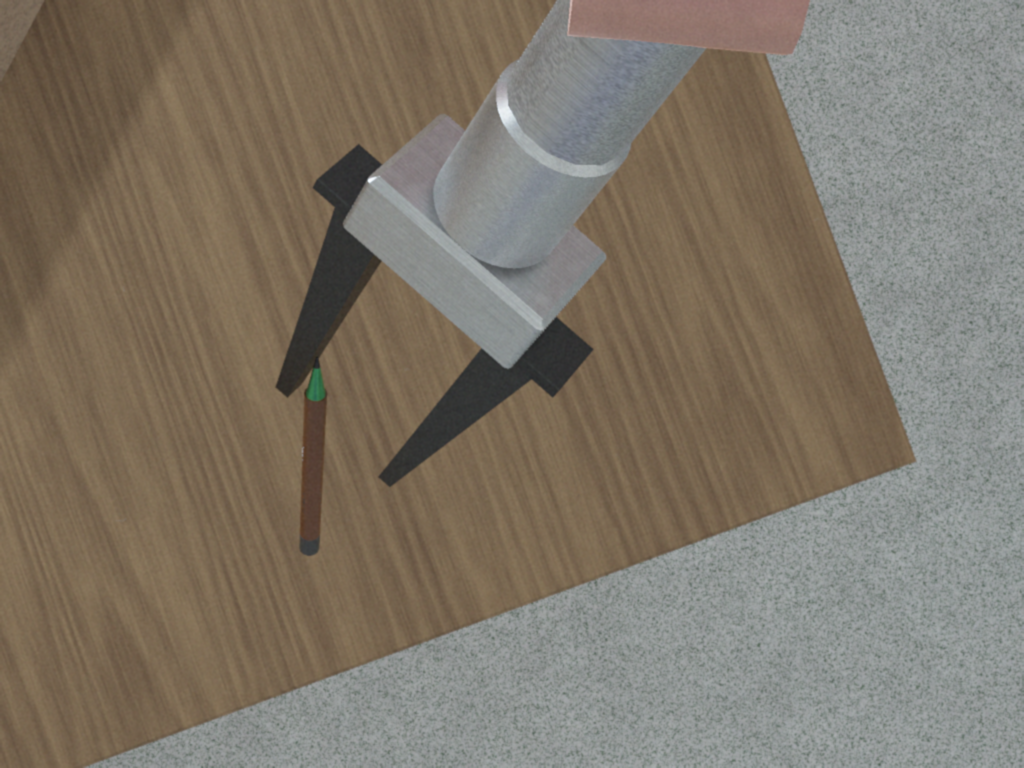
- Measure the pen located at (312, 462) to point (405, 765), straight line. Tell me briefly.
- approx 1022 millimetres
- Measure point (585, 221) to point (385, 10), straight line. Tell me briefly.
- approx 147 millimetres
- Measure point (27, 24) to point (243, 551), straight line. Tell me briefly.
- approx 285 millimetres
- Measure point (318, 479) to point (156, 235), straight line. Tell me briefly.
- approx 187 millimetres
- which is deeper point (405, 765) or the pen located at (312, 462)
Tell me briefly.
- Probably point (405, 765).
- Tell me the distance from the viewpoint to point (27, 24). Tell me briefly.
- 738 millimetres from the camera.
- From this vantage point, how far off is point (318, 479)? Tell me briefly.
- About 629 millimetres.
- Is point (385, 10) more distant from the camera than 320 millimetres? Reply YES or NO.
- YES
